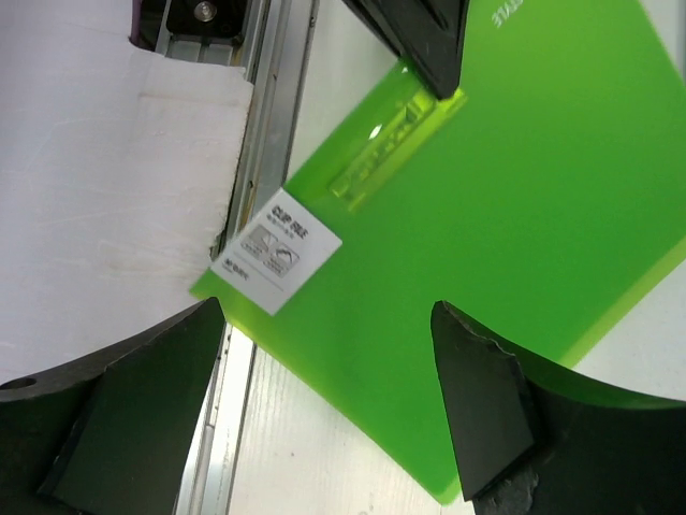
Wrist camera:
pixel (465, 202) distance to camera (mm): 278
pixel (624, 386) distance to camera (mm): 319
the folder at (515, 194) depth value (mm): 286
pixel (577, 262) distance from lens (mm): 309
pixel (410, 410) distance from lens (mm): 294
